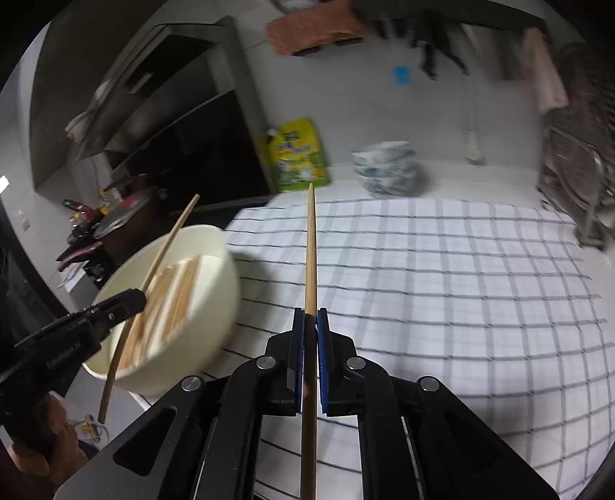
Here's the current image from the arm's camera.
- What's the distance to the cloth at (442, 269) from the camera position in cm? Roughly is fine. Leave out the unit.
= 26
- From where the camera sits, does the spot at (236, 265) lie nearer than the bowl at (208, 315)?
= No
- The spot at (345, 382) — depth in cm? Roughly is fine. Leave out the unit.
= 7
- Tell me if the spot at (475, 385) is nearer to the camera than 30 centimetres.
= Yes
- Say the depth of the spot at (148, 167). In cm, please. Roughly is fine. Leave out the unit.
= 65
